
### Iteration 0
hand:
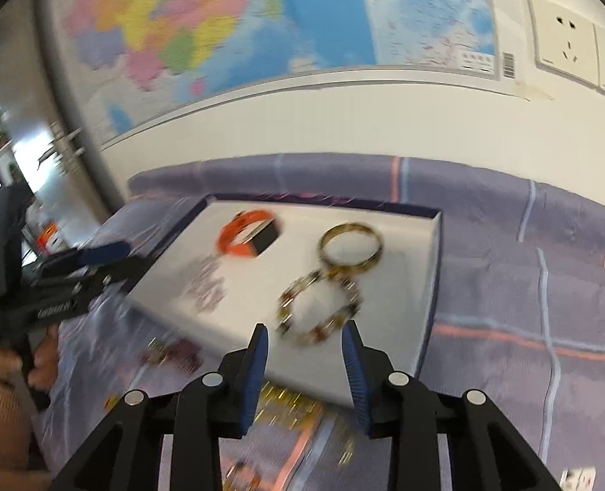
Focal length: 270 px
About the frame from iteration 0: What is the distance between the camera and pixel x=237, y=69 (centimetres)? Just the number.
30.1

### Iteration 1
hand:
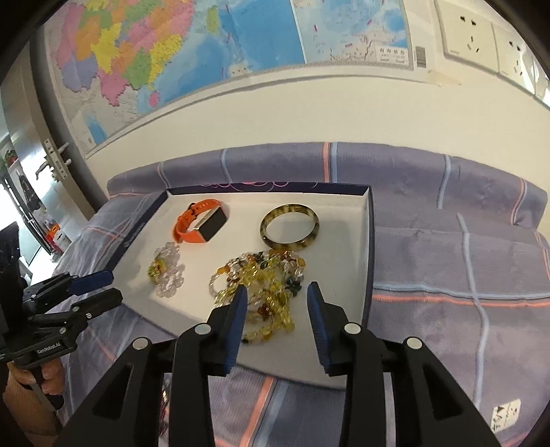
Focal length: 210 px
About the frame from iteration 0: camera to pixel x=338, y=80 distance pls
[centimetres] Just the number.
26.4

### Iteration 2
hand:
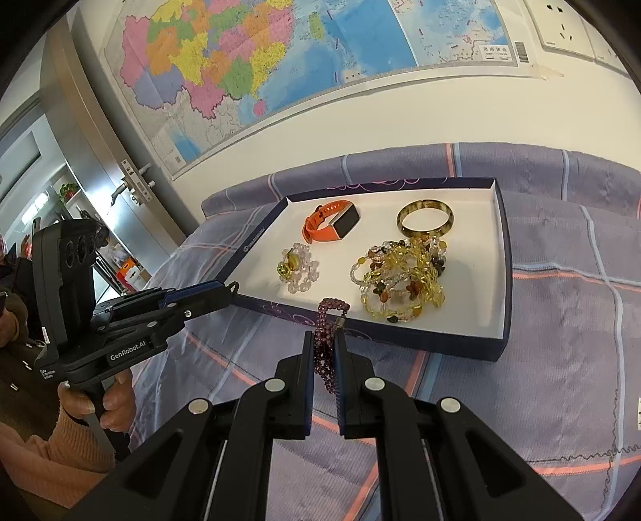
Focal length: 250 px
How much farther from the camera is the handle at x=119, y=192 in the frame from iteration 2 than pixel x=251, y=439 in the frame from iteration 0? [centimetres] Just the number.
39.7
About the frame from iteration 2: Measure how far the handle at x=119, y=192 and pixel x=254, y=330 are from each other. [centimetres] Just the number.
71.2
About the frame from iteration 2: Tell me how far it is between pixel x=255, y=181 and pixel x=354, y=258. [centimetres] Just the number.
35.2
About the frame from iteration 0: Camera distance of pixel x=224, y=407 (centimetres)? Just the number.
6.4
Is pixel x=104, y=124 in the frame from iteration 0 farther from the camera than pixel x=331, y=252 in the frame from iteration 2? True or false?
True
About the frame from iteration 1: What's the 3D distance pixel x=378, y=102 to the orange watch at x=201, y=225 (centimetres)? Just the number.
26.2
